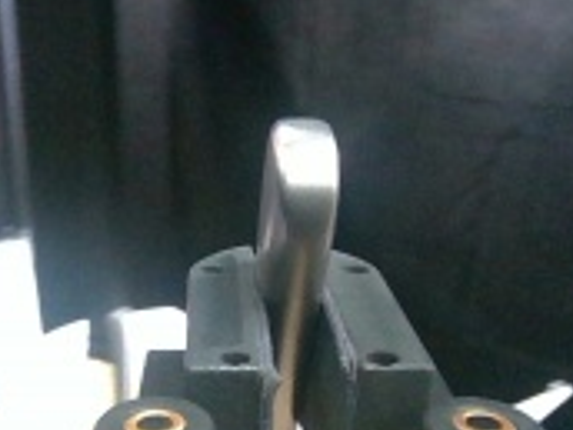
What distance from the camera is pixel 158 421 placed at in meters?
0.070

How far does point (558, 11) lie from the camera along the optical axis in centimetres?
120.3

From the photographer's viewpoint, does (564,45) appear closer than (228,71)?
Yes

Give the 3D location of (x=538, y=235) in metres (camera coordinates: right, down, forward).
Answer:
(0.423, 0.038, 1.285)

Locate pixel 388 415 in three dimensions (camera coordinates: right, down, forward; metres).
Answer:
(0.011, 0.021, 0.077)

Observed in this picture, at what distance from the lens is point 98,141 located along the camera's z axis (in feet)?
4.996

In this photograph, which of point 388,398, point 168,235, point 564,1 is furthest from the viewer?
point 168,235

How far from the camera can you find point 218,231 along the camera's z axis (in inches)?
66.06

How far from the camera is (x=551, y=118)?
123.5 cm

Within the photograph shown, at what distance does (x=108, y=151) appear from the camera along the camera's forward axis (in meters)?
1.566

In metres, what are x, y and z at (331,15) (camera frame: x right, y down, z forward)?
(0.078, -0.369, 1.409)

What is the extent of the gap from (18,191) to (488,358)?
75.10 inches

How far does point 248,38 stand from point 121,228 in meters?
0.516

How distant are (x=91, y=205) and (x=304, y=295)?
60.62 inches

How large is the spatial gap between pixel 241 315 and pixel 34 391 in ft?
2.233

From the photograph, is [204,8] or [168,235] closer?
[204,8]

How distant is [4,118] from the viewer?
253.5cm

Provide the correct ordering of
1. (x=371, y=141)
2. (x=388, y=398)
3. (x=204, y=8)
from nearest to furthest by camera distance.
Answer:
(x=388, y=398)
(x=371, y=141)
(x=204, y=8)

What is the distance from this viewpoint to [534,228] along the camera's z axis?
128.4 centimetres

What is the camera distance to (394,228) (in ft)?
4.691

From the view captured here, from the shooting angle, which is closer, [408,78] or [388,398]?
[388,398]

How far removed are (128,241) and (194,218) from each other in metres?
0.168

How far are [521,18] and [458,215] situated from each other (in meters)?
0.342
